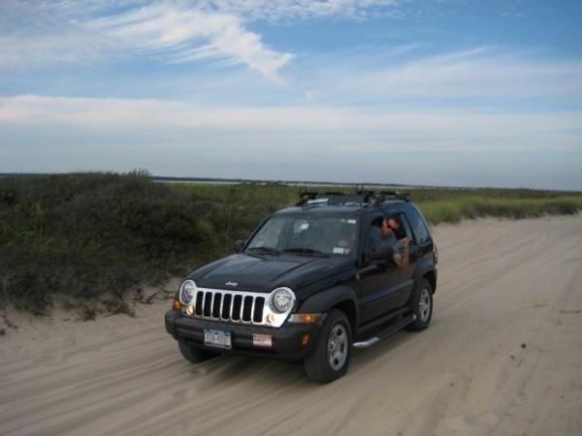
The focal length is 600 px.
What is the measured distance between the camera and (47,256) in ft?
28.7

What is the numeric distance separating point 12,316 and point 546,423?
632cm

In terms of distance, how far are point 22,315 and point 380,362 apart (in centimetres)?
460

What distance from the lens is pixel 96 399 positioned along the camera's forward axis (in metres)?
5.68

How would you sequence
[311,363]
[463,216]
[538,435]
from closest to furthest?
[538,435]
[311,363]
[463,216]

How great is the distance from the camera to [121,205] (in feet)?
35.9

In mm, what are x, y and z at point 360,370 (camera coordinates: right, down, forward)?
(754, 1660, 6555)

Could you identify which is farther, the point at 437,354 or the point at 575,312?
the point at 575,312

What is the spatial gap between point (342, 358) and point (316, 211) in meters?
1.91

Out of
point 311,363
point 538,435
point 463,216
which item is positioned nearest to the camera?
point 538,435

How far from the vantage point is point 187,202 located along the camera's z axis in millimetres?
14234

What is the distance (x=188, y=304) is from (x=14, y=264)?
3364mm

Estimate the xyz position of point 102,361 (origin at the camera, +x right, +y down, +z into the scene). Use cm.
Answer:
(-215, 164, 688)

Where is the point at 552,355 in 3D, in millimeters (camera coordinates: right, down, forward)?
(3014, 1582, 6953)

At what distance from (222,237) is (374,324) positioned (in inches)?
234

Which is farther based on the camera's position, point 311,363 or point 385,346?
point 385,346

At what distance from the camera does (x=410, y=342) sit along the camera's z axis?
7.81m

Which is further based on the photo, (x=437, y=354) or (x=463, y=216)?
(x=463, y=216)

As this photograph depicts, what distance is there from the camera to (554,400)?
216 inches

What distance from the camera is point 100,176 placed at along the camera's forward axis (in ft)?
44.9

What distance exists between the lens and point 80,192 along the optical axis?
12266 mm

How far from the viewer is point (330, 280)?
246 inches

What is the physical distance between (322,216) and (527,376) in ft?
9.35
